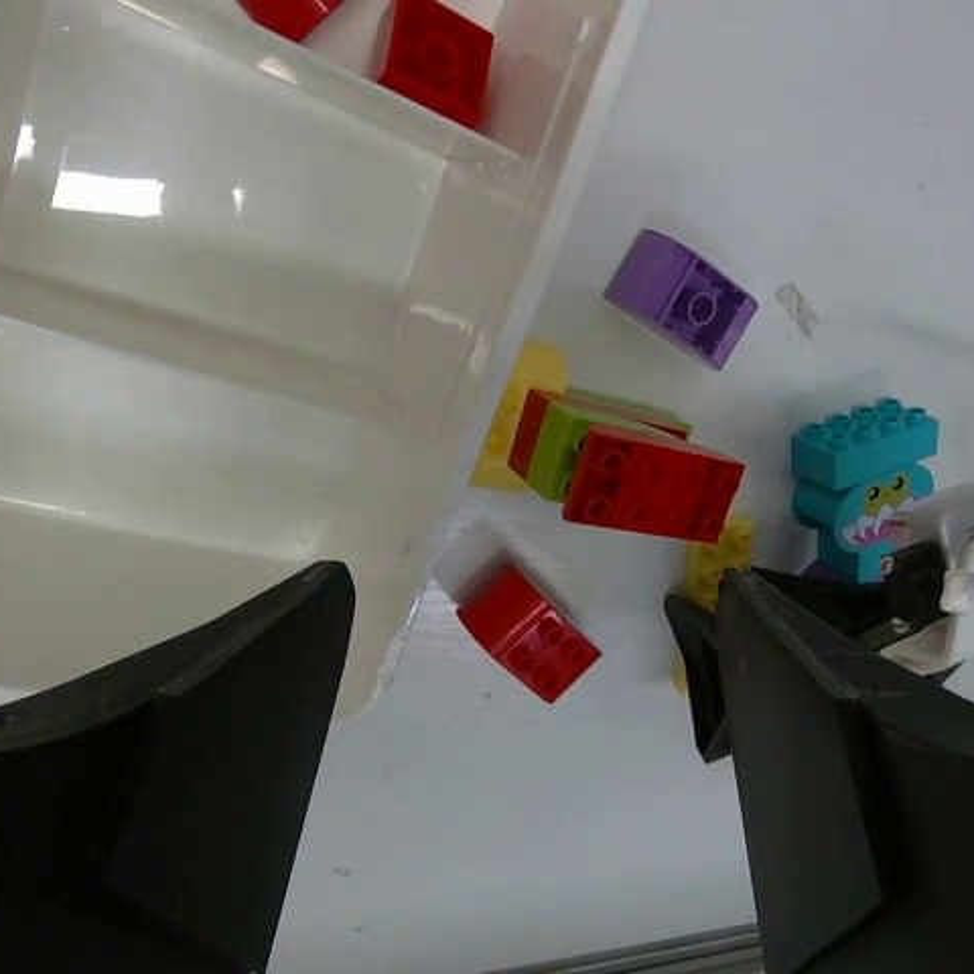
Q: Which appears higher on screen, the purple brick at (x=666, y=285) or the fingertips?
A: The purple brick at (x=666, y=285)
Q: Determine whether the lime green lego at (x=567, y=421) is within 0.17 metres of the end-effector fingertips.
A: Yes
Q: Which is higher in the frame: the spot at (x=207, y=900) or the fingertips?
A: The fingertips
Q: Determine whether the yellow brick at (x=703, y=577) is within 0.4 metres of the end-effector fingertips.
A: Yes
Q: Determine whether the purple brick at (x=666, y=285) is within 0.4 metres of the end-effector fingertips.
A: Yes
